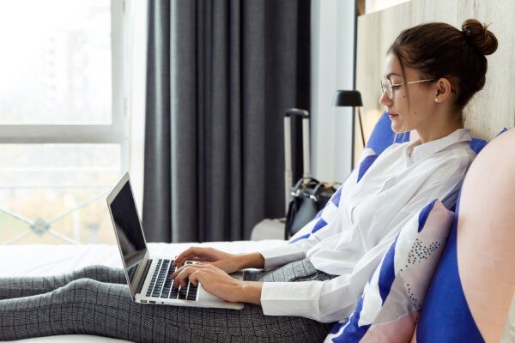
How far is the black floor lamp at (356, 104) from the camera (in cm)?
253.3
